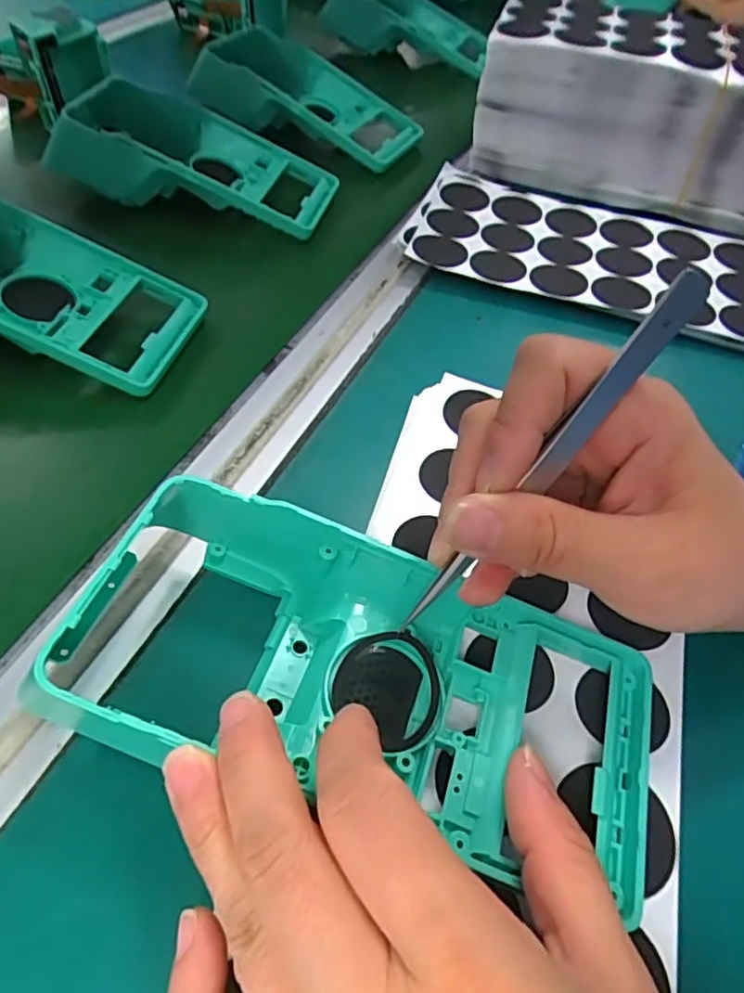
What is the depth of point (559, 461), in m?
0.162
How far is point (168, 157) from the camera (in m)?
0.394
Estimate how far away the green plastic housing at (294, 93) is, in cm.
49.4
